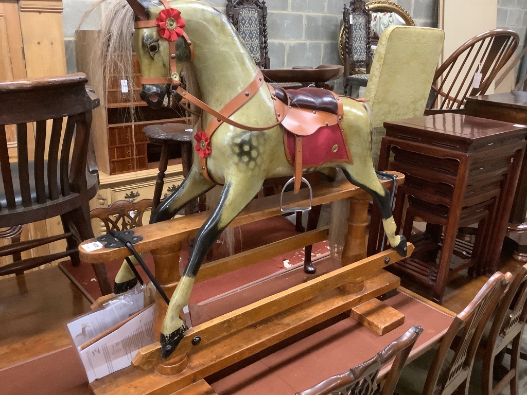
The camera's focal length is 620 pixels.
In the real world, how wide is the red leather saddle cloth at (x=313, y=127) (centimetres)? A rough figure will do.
around 24 centimetres
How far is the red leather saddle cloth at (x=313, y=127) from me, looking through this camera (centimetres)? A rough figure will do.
around 185 centimetres
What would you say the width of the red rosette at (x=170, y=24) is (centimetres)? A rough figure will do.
around 8 centimetres
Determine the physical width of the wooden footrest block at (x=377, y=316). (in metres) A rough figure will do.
around 0.11 metres
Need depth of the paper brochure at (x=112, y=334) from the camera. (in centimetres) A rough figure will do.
around 174 centimetres
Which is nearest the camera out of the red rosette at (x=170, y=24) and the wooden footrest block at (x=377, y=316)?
the red rosette
